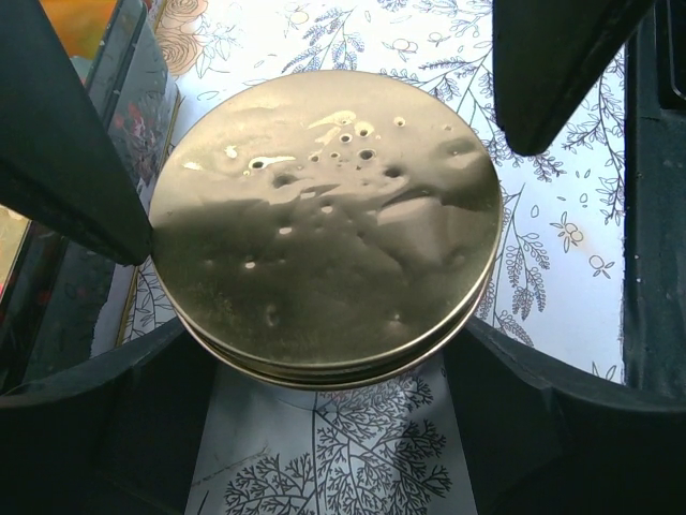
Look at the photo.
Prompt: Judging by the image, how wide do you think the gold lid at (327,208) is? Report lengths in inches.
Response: ~3.1 in

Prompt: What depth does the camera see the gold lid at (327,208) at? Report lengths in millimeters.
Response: ~95 mm

